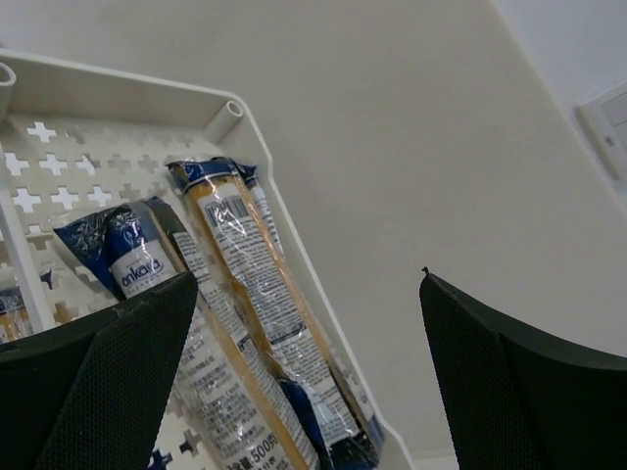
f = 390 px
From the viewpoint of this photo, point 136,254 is 0.232 meters away.
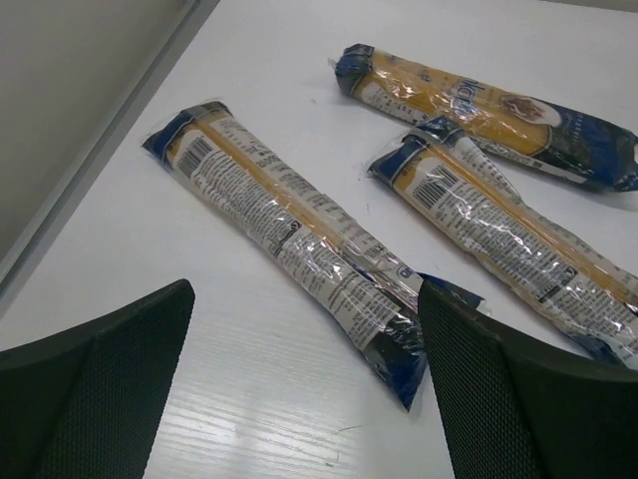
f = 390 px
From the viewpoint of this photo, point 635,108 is 0.394 meters away.
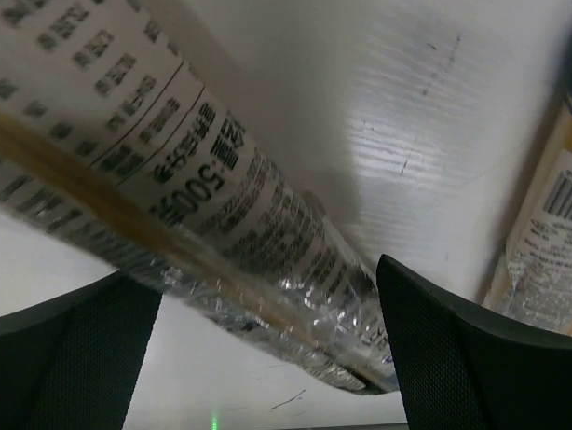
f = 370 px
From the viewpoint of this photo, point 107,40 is 0.068 meters away.
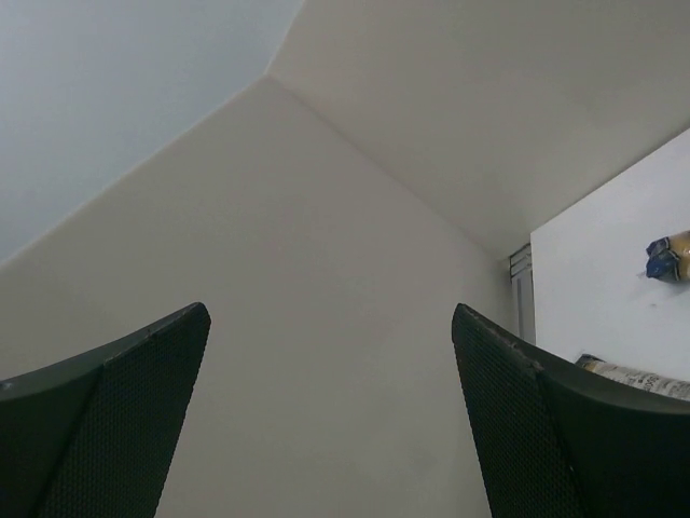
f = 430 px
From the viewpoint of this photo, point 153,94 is 0.672 meters away.
